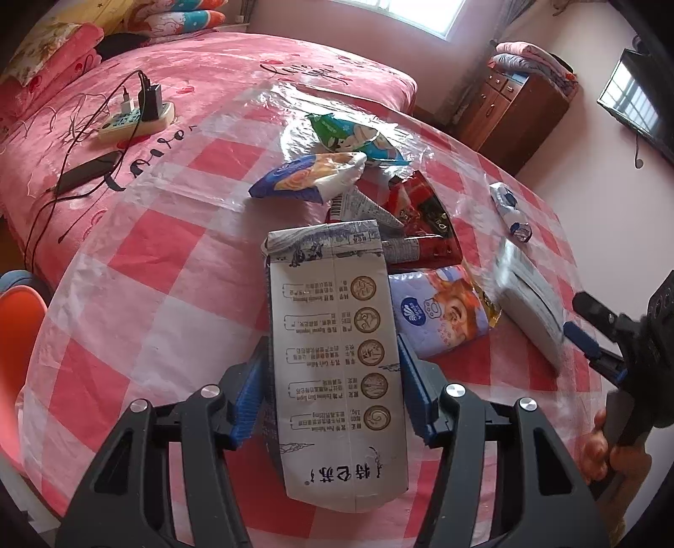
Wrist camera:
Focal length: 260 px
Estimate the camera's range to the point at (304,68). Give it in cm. Around 66.9 centimeters.
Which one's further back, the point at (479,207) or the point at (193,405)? The point at (479,207) is more distant.
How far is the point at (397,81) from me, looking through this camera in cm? Maybe 87.0 centimeters.
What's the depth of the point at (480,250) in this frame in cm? Somewhere near 22.9 centimeters.
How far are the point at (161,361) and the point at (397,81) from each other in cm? About 122.6 centimeters, straight-line.
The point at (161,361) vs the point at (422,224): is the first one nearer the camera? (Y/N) Y
